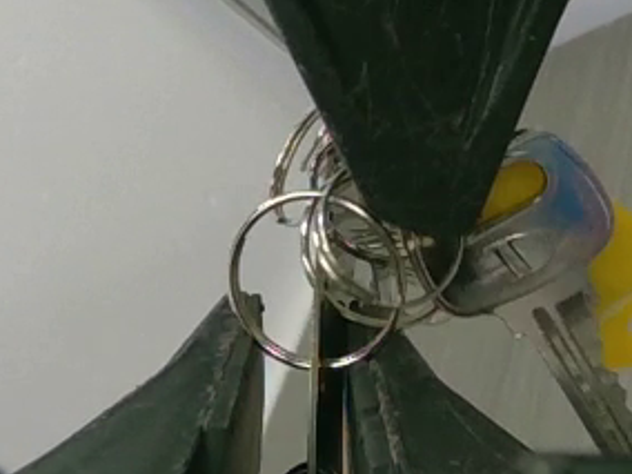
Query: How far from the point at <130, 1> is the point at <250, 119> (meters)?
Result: About 0.16 meters
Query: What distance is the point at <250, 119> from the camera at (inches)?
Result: About 36 inches
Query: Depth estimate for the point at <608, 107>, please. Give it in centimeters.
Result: About 70 centimeters
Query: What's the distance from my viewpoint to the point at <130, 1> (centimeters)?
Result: About 87 centimeters
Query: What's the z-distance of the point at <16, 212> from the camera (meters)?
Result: About 0.77 meters
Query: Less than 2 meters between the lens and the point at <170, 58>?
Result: Yep
